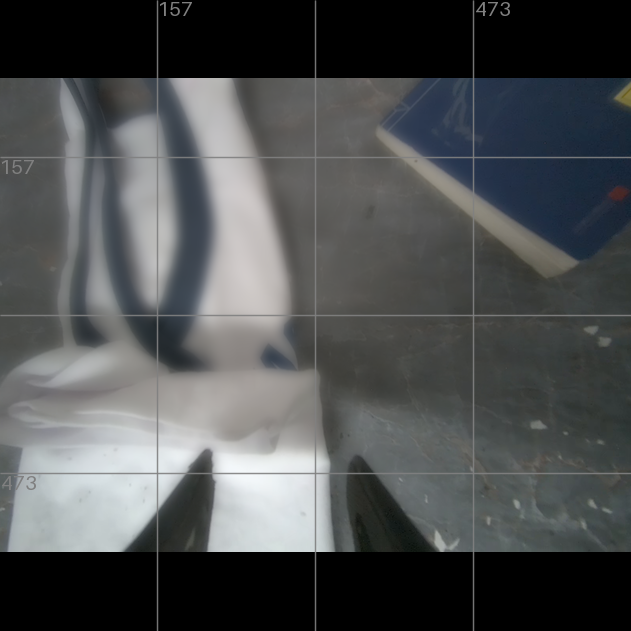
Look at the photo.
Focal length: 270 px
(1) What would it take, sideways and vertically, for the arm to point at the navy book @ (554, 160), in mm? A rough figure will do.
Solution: right by 143mm, up by 92mm
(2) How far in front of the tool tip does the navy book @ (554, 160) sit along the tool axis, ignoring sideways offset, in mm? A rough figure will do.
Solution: roughly 93mm
